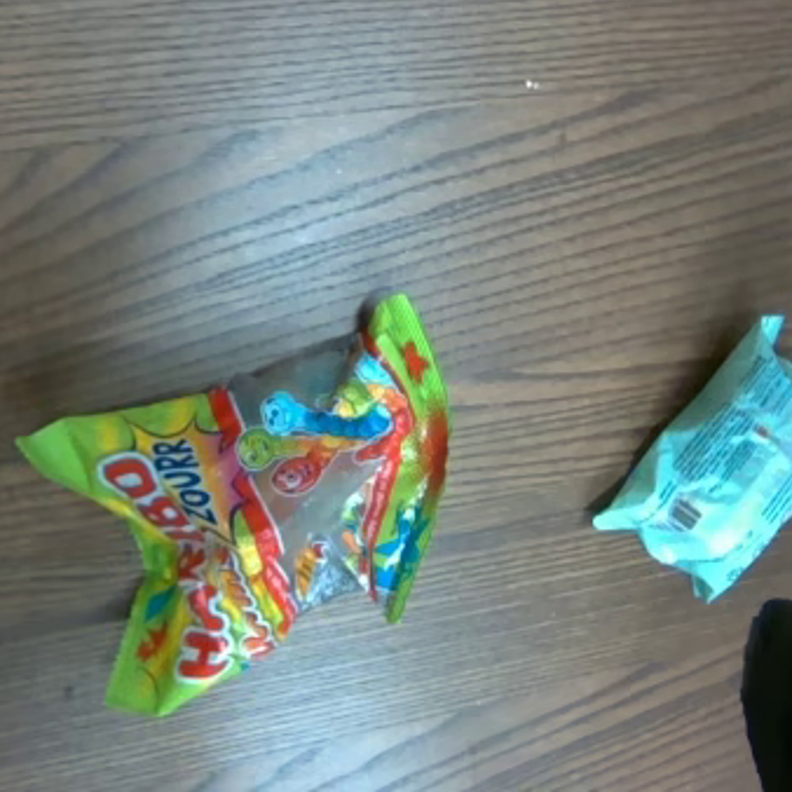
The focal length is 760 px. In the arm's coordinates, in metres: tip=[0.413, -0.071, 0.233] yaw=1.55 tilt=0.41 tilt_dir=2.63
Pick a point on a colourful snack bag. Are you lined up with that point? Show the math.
Colourful snack bag: at (270, 476)
Where the gripper would land: (225, 406)
Offset right in the image ≈ 0.017 m
Offset up in the image ≈ -0.025 m
Image right, in the arm's axes = (cos(yaw), sin(yaw)) = (cos(1.55), sin(1.55)) = (0.021, 1.000)
Image up, in the arm's axes = (-sin(yaw), cos(yaw)) = (-1.000, 0.021)
Move = offset right × image right + offset up × image up = 0.017 × (0.021, 1.000) + (-0.025) × (-1.000, 0.021) = (0.025, 0.016) m
New position = tip + move = (0.413, -0.071) + (0.025, 0.016) = (0.438, -0.055) m
Length of the move = √(0.025² + 0.016²) = 0.030 m
Lined up (within 0.02 m)? 0.030 ≥ 0.02, so no
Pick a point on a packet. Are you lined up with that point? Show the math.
Packet: at (718, 486)
Where the gripper would land: (225, 406)
Offset right in the image ≈ 0.224 m
Offset up in the image ≈ -0.040 m
Image right, in the arm's axes = (cos(yaw), sin(yaw)) = (cos(1.55), sin(1.55)) = (0.021, 1.000)
Image up, in the arm's axes = (-sin(yaw), cos(yaw)) = (-1.000, 0.021)
Move = offset right × image right + offset up × image up = 0.224 × (0.021, 1.000) + (-0.040) × (-1.000, 0.021) = (0.045, 0.223) m
New position = tip + move = (0.413, -0.071) + (0.045, 0.223) = (0.458, 0.152) m
Length of the move = √(0.045² + 0.223²) = 0.227 m
Lined up (within 0.02 m)? 0.227 ≥ 0.02, so no
